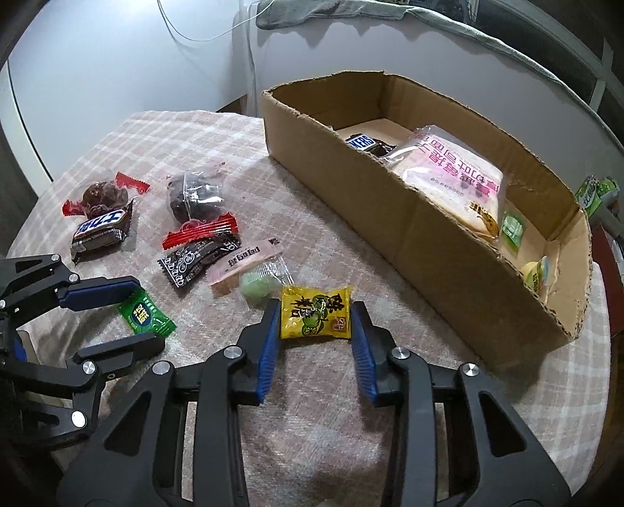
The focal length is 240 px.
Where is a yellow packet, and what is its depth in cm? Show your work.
Location: (311, 312)
Edge pixels: (315, 289), (315, 335)
Size in pixels = 335 - 289 = 46 px
Real size ~ 2.4 cm
Depth = focal length * real size / size in pixels = 240 * 2.4 / 46 = 12.5 cm
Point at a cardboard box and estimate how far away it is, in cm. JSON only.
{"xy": [471, 280], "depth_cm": 8.8}
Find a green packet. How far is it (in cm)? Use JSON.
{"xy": [139, 310], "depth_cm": 11.4}
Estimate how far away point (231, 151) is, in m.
0.213
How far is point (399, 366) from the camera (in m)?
0.070
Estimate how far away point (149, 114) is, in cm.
29.5
